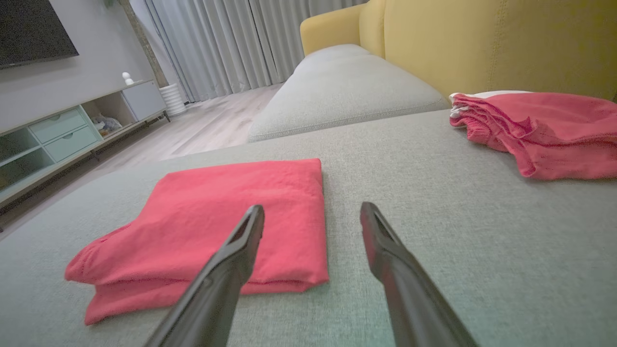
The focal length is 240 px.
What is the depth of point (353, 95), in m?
0.644
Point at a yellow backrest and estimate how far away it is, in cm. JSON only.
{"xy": [476, 46], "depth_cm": 49.2}
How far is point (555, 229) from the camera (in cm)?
16.8
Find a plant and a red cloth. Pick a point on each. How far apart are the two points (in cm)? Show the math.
Plant: pixel (153, 61), depth ~ 288.4 cm
Red cloth: pixel (140, 264), depth ~ 19.4 cm
Gap across the image ~ 246.6 cm
Depth gap = 288.4 - 19.4 = 269.0 cm
Distance = sqrt(gap across the image**2 + depth gap**2) = sqrt(246.6**2 + 269.0**2) = 364.9 cm
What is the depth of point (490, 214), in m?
0.189
